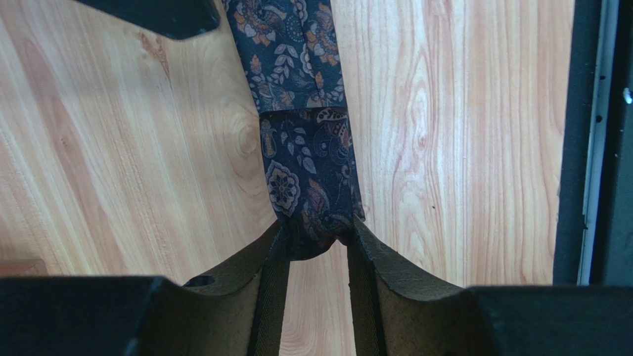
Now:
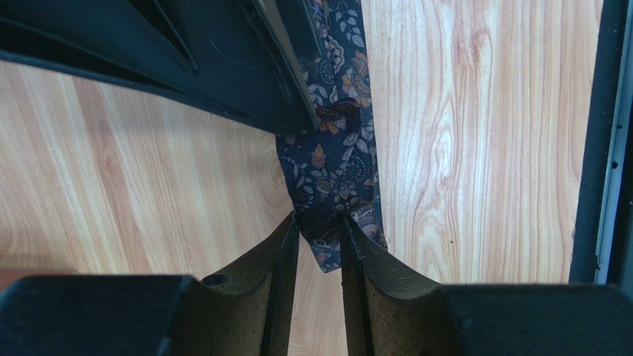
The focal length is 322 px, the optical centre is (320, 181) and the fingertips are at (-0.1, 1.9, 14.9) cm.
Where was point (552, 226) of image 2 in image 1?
[536, 185]
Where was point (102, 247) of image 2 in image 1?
[67, 234]
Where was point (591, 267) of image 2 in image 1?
[579, 227]
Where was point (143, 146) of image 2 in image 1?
[100, 121]
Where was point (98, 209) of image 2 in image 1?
[59, 192]
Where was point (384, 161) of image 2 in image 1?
[358, 124]
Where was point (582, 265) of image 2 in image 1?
[569, 226]
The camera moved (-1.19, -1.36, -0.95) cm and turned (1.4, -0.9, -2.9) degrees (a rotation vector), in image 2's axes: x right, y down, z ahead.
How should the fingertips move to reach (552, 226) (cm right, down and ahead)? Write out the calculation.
In image 1: (536, 185)
Lens distortion: small
With the camera's turn undone = (536, 185) rotated by (-1.4, 0.9, 2.9) degrees = (543, 204)
Disparity in y = 204 − 226 = -22 px
Pixels from centre = 204 − 181 = 23 px
Depth = (focal length × move down − pixels from centre × move ahead) / disparity = (322 × (-1.36) − 23 × (-0.95)) / (-22) = (-437.92 − (-21.85)) / (-22) = -416.07 / (-22) = 18.9 cm
Right of the camera ≈ 13.8 cm
Down from the camera ≈ 2.7 cm
Offset = (right, down, depth) − fingertips = (13.8, 2.7, 18.9) − (-0.1, 1.9, 14.9) = (13.9, 0.8, 4.0) cm
Between the fingers? no
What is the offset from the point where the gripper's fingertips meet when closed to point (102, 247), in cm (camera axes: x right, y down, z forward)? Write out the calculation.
In image 1: (67, 234)
Lens distortion: small
With the camera's turn undone = (67, 234) rotated by (-1.4, 0.9, 2.9) degrees = (72, 229)
Disparity in x = 72 − 102 = -30 px
Pixels from centre = 72 − 320 = -248 px
Depth = (focal length × move right − pixels from centre × move ahead) / disparity = (322 × (-1.19) − (-248) × (-0.95)) / (-30) = (-383.18 − 235.6) / (-30) = -618.78 / (-30) = 20.6 cm
Right of the camera ≈ -14.1 cm
Down from the camera ≈ 4.3 cm
Offset = (right, down, depth) − fingertips = (-14.1, 4.3, 20.6) − (-0.1, 1.9, 14.9) = (-14.0, 2.4, 5.7) cm
Between the fingers? no
